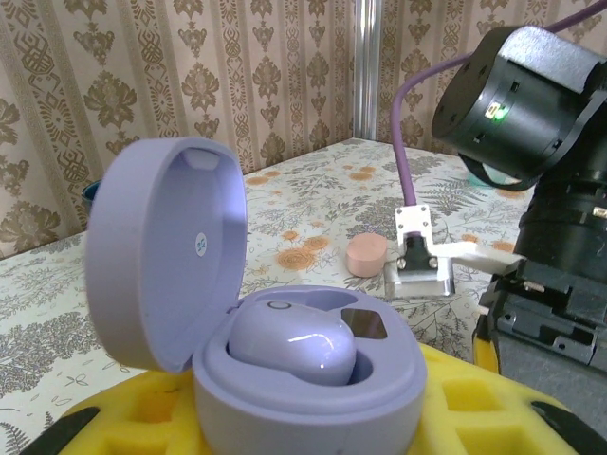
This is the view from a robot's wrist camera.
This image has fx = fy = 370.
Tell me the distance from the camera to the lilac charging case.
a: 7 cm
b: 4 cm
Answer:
a: 7 cm
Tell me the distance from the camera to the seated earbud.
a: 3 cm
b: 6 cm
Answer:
b: 6 cm
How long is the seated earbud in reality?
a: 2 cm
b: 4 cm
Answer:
a: 2 cm
